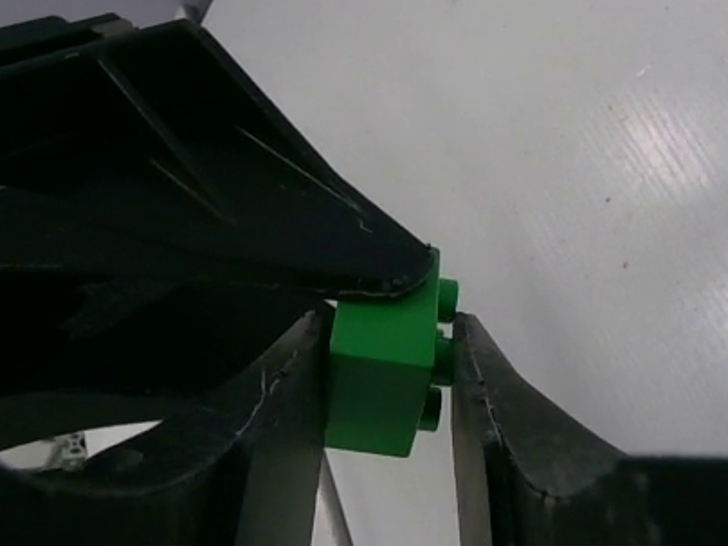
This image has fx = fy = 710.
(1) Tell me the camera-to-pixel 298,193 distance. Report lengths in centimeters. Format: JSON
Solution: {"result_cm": 14.5}
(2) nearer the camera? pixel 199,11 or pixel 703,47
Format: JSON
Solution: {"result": "pixel 703,47"}
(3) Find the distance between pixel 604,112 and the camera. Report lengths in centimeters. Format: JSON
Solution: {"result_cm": 34.0}
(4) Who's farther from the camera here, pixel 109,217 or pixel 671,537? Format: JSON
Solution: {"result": "pixel 109,217"}
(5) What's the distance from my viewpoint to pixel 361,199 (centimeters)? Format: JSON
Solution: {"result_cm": 14.5}
